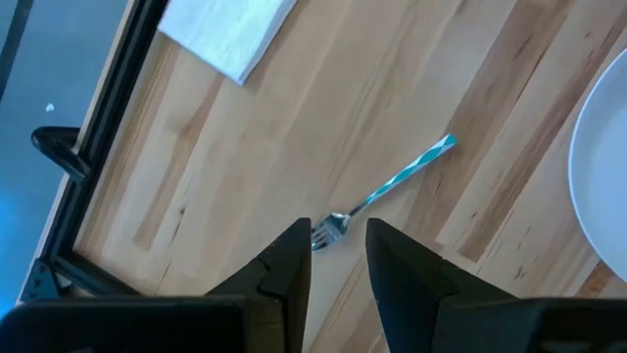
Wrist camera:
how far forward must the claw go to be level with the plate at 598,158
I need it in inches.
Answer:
6.9 in.
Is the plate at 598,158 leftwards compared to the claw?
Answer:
No.
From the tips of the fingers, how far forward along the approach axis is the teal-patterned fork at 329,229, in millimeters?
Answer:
189 mm.
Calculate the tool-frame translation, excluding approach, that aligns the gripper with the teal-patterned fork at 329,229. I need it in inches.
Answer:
0.1 in to the right / 4.0 in down.
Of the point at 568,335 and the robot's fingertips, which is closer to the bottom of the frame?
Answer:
The point at 568,335.
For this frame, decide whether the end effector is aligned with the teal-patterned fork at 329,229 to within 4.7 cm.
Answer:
No.
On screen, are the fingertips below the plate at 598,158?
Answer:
Yes.
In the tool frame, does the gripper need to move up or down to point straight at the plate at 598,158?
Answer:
Down.
